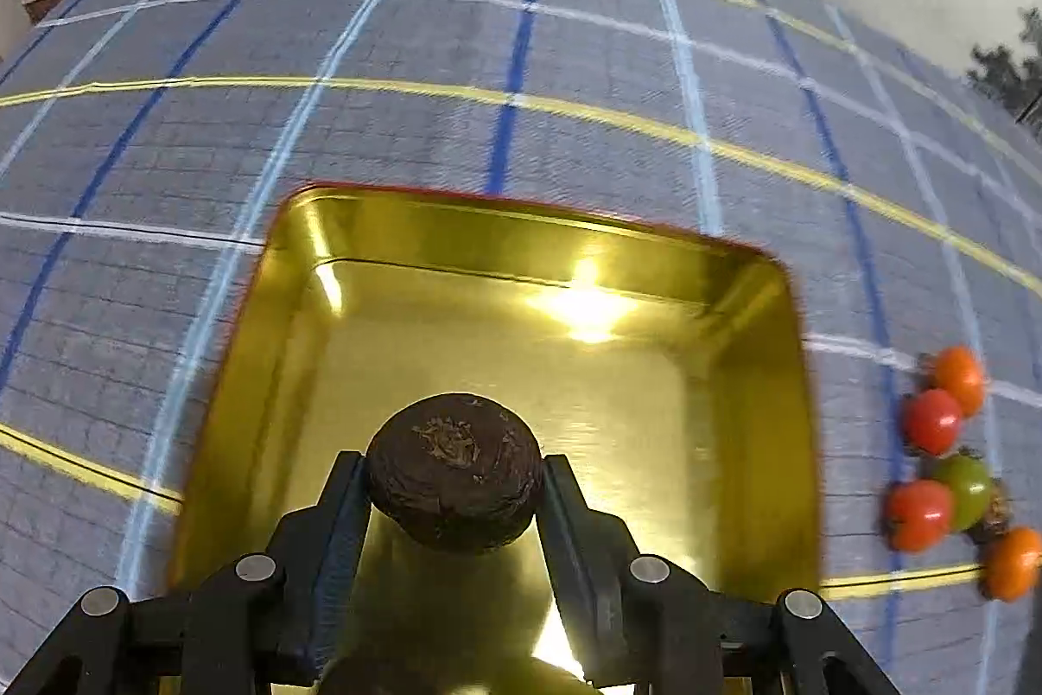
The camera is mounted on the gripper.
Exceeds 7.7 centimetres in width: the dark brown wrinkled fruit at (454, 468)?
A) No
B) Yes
A)
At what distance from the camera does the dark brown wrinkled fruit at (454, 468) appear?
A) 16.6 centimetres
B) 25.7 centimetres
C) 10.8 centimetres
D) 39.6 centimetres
C)
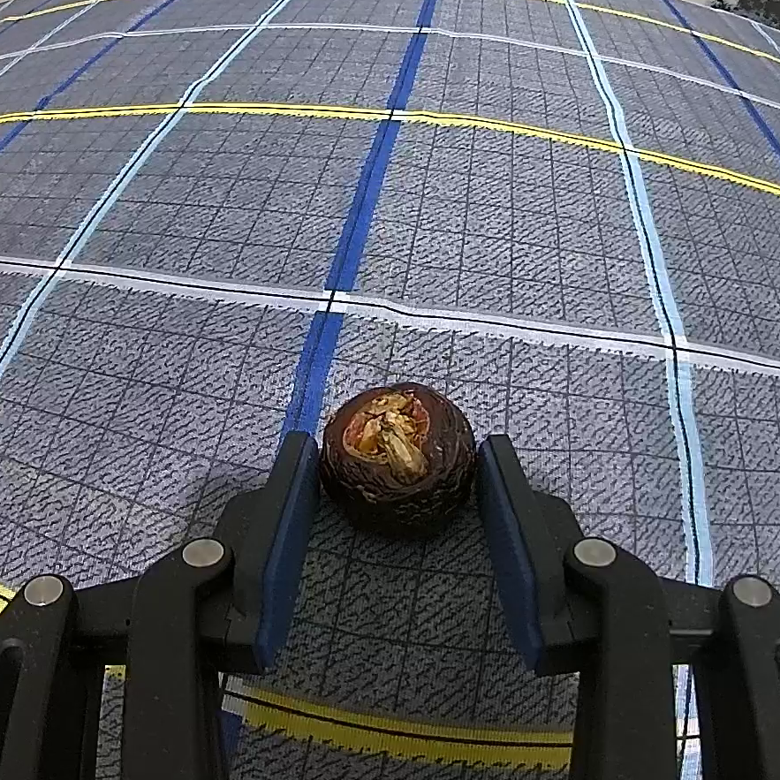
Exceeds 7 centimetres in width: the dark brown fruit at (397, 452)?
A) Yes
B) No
B)
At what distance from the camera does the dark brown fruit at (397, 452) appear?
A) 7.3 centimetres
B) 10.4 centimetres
B)
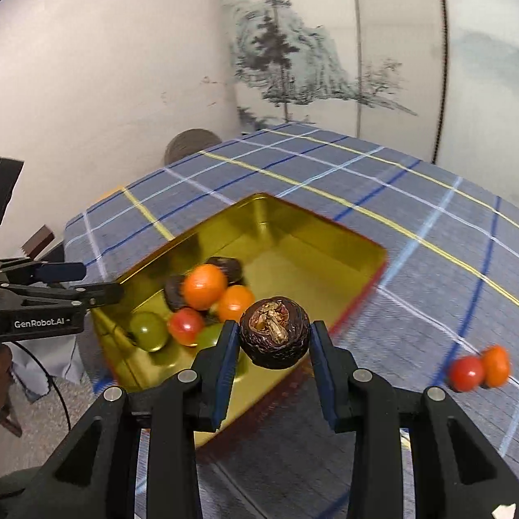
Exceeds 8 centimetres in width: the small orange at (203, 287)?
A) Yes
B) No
B)
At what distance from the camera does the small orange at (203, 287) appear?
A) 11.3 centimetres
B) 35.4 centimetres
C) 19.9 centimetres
C)
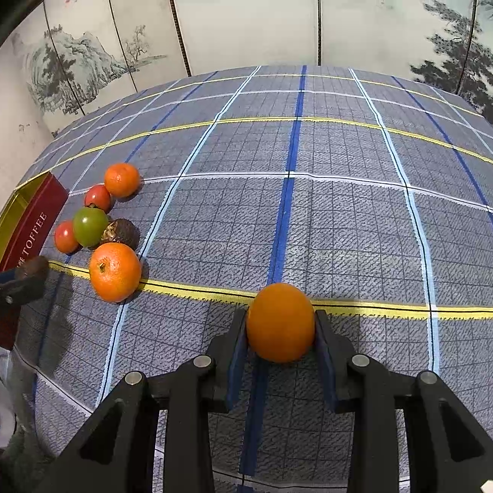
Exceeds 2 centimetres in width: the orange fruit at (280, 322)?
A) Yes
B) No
A)
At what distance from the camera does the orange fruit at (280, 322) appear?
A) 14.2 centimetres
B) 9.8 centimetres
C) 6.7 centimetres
B)
